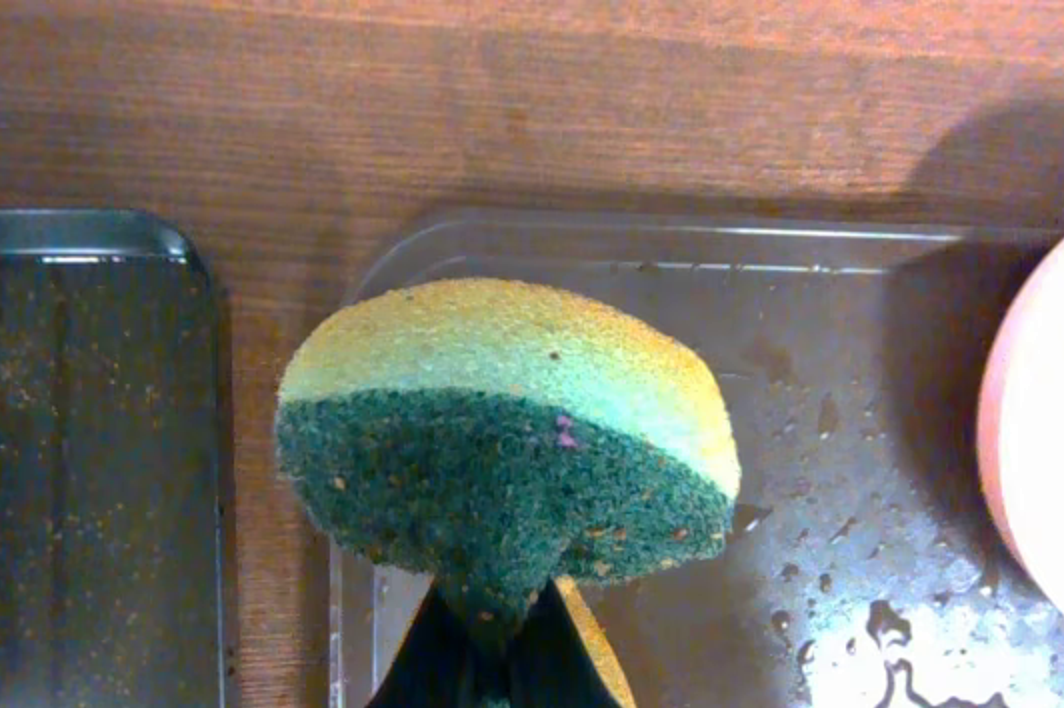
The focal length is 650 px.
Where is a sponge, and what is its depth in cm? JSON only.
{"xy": [509, 451], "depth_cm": 6.9}
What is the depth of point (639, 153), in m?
0.241
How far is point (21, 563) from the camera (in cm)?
21.3
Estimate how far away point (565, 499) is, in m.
0.073
